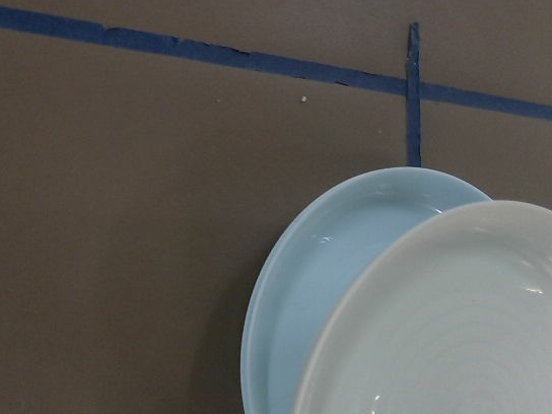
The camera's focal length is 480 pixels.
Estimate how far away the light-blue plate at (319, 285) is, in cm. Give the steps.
Real span ≈ 13.7 cm
Opposite edges: (242, 395), (424, 168)
Apparent span = √((424 - 242)² + (395 - 168)²) = 291 px
Distance from the camera = focal length × real span / apparent span = 480 × 13.7 / 291 = 22.6 cm
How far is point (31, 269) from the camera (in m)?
0.193
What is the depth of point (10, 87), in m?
0.195
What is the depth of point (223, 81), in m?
0.226
